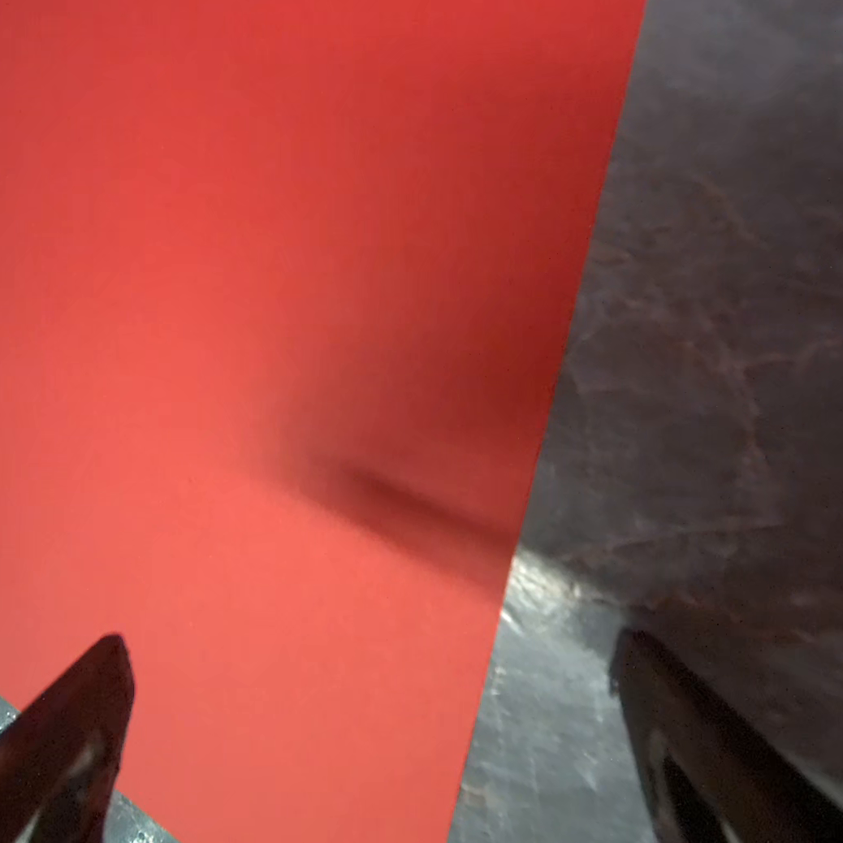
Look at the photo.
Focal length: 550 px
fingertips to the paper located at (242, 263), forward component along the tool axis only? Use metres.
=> 0.056 metres.
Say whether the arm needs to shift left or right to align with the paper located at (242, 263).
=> Left.
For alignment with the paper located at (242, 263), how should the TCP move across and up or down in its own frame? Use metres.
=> Left by 0.030 metres / up by 0.051 metres.
